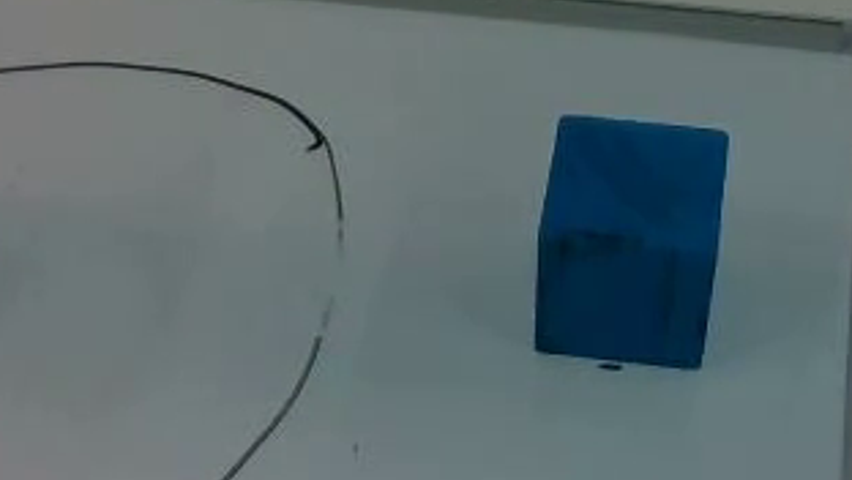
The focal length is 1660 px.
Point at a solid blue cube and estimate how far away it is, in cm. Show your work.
Position in the image: (634, 189)
Edges: (616, 361), (640, 123)
Size in the image = sqrt((640 - 616)**2 + (361 - 123)**2) = 239 px
True size ~ 6.9 cm
Depth = focal length * true size / size in the image = 1660 * 6.9 / 239 = 47.9 cm
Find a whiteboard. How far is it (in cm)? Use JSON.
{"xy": [72, 276], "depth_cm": 50.1}
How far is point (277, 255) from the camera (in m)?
0.508
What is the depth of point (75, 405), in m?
0.469
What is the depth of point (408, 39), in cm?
57.6
